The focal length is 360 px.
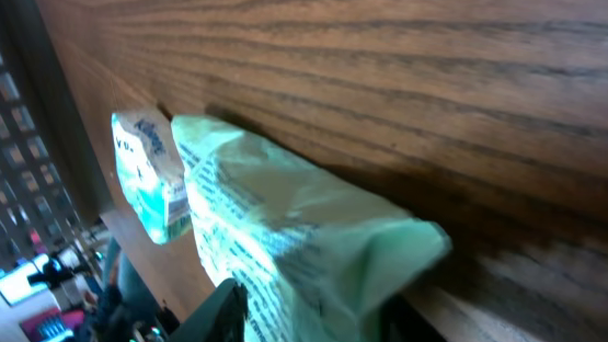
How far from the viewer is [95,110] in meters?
0.345

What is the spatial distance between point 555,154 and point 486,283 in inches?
1.43

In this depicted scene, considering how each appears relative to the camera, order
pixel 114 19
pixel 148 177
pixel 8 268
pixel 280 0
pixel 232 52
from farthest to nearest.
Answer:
pixel 8 268 > pixel 114 19 > pixel 148 177 > pixel 232 52 > pixel 280 0

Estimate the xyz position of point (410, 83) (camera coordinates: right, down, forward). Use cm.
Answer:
(2.3, -1.9, 7.7)

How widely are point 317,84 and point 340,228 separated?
4.1cm

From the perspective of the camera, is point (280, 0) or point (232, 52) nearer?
point (280, 0)

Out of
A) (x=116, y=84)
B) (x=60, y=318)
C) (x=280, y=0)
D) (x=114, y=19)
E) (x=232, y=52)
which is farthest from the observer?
(x=60, y=318)

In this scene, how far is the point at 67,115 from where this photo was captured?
430mm

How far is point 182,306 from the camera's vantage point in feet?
1.329

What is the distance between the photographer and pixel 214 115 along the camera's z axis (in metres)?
0.156

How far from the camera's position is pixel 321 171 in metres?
0.111

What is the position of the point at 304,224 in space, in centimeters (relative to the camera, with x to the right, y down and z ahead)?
(0.0, 1.3, 8.8)

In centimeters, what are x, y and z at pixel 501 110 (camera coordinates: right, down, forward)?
(3.7, -1.1, 6.5)

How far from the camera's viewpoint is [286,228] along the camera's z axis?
8.8cm

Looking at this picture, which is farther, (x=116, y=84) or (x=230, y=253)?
(x=116, y=84)

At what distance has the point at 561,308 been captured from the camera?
0.230 ft

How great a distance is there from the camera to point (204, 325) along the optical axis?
0.227 feet

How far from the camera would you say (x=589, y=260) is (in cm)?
6.3

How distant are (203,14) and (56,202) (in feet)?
1.421

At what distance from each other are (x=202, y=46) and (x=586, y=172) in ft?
0.428

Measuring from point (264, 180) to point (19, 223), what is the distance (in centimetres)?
45.9

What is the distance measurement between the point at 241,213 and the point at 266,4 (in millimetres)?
60

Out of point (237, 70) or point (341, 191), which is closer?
point (341, 191)
